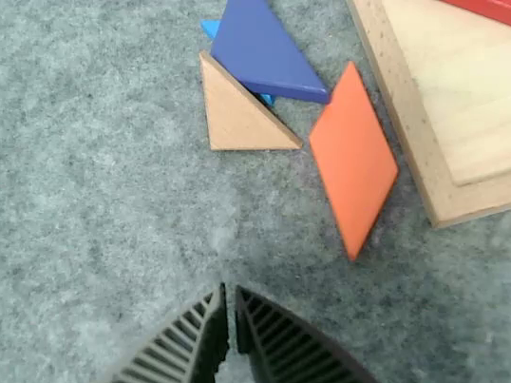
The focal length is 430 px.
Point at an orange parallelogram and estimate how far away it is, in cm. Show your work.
Position in the image: (352, 171)
Opposite edges: (319, 171), (389, 147)
Size in pixels = √((389 − 319)² + (171 − 147)²) = 74 px
Real size ≈ 2.3 cm
Distance from the camera = focal length × real size / size in pixels = 430 × 2.3 / 74 = 13.4 cm
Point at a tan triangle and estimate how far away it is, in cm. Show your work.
Position in the image: (238, 119)
Opposite edges: (210, 142), (253, 96)
Size in pixels = √((253 − 210)² + (142 − 96)²) = 63 px
Real size ≈ 2.2 cm
Distance from the camera = focal length × real size / size in pixels = 430 × 2.2 / 63 = 15.0 cm
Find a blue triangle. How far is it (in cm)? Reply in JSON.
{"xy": [262, 47], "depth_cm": 15.6}
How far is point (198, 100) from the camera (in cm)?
16.3
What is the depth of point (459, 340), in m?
0.13
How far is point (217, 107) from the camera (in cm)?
14.8
